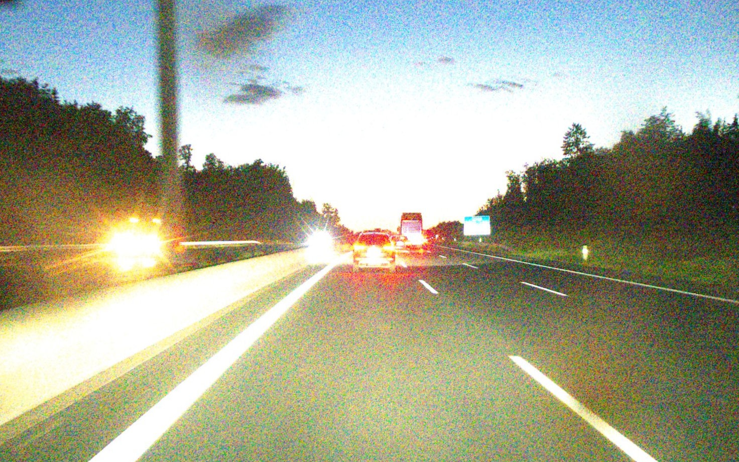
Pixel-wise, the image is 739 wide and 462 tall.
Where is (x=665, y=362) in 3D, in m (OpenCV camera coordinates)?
(3.72, 1.58, 10.12)

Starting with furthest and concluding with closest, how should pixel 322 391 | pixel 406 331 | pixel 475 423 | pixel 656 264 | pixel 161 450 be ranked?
1. pixel 656 264
2. pixel 406 331
3. pixel 322 391
4. pixel 475 423
5. pixel 161 450

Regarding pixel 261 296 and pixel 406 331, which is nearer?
pixel 406 331

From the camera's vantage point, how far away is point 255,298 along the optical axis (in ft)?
63.2

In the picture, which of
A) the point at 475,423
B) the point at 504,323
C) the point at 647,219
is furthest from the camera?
the point at 647,219

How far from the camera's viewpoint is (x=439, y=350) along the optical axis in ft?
36.1

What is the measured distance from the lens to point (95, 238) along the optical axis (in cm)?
7554

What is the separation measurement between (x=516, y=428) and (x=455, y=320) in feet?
28.0

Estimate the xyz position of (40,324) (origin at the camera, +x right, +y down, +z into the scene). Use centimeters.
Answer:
(-308, 83, 764)

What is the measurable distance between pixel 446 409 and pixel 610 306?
1232 cm

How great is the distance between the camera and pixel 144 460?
5527 mm

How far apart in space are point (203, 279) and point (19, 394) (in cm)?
877

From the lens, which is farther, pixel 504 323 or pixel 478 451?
pixel 504 323

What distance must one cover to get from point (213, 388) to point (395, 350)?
11.1 feet

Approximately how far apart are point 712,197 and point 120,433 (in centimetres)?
3966

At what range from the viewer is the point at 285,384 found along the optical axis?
335 inches

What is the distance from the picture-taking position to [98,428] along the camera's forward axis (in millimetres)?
6398

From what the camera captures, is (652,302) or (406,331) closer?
(406,331)

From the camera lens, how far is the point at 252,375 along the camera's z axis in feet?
29.3

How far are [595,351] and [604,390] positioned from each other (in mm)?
2988

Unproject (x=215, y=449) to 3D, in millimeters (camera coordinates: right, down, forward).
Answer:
(-1115, 1506, 5891)

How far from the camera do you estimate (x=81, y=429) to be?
6341 millimetres

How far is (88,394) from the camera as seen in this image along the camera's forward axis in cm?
778
